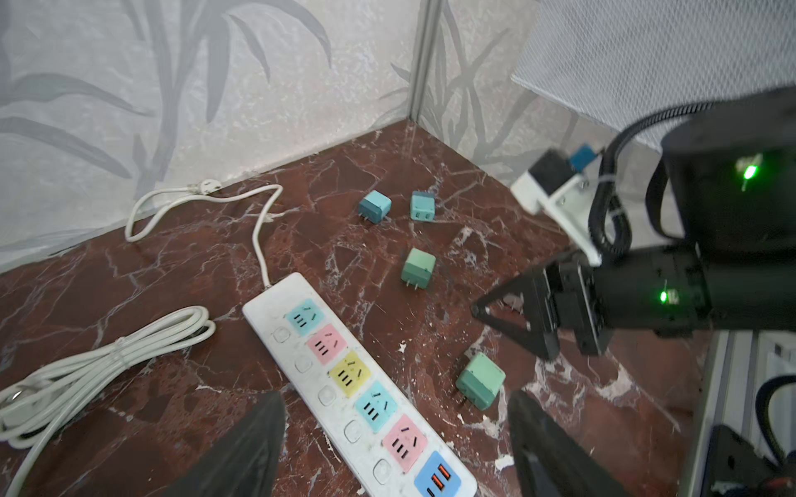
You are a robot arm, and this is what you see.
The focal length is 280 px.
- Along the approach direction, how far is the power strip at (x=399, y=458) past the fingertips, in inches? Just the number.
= 3.7
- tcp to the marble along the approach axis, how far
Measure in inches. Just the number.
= 7.0
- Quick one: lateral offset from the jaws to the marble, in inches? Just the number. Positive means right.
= 11.7
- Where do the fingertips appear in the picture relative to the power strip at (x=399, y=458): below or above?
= above
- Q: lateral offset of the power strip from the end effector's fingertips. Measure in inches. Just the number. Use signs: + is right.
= 0.2
